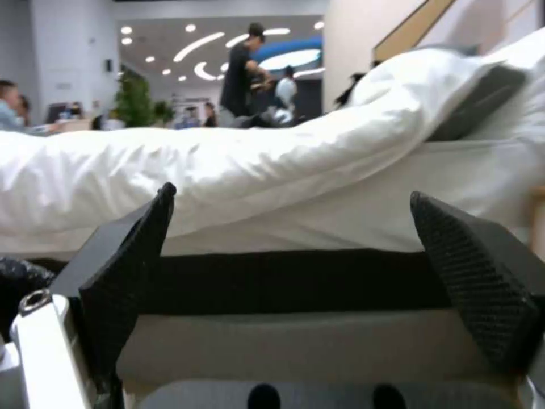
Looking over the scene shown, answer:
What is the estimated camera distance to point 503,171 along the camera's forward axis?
0.696m

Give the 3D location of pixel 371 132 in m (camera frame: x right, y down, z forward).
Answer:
(0.242, -0.131, 0.659)

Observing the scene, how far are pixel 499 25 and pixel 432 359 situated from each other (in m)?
0.948

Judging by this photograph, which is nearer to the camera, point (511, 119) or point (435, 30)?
point (511, 119)

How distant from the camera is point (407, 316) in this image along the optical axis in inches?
28.82

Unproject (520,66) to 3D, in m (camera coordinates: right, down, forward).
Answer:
(0.730, -0.303, 0.788)

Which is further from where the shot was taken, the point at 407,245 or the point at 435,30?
the point at 435,30

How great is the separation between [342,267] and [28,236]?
2.521ft

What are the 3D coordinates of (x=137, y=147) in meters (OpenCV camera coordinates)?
(-0.320, -0.103, 0.664)

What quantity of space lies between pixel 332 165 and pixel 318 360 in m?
0.384

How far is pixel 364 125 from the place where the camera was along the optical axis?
66.6cm

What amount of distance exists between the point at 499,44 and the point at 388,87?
57.7cm

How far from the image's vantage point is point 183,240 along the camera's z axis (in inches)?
26.67

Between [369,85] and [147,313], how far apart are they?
0.821 metres

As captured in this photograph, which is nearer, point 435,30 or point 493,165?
point 493,165

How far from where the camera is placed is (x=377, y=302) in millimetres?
752

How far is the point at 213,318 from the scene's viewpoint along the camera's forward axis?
2.337ft

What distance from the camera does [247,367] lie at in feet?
2.350

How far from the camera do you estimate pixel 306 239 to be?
70.3cm

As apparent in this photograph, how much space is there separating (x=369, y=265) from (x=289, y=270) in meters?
0.216

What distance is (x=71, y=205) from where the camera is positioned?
64.6 cm
